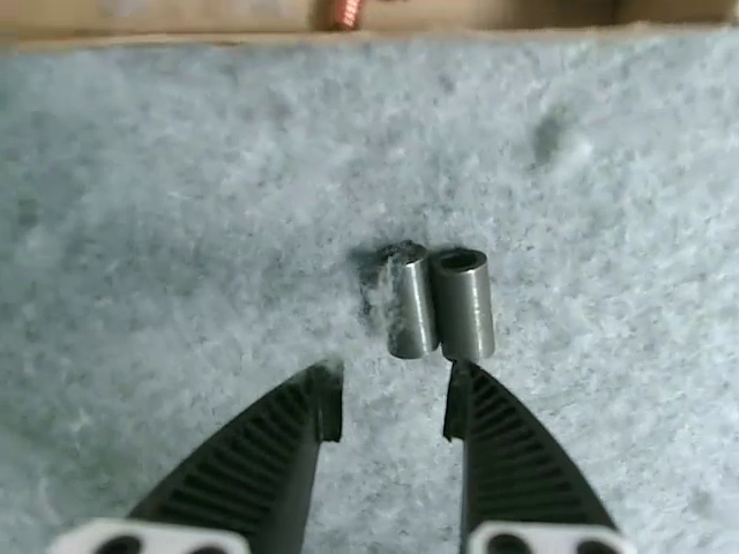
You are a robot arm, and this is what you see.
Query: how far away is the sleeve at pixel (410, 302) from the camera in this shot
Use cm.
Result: Approximately 16.1 centimeters
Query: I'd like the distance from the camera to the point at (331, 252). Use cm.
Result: Approximately 16.9 centimeters
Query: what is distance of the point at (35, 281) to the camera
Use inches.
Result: Approximately 6.8 inches
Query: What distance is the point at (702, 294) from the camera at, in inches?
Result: Approximately 6.8 inches
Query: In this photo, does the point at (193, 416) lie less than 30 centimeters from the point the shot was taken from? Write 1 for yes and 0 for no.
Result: 1
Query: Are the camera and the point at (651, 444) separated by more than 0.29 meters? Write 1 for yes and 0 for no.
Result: 0
